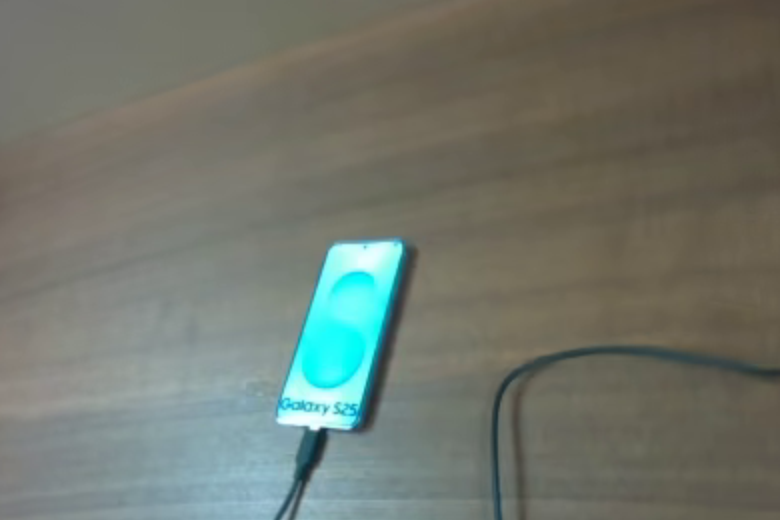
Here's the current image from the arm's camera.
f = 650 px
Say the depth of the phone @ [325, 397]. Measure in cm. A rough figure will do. Approx. 45 centimeters
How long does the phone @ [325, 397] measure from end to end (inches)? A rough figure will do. Approx. 6 inches
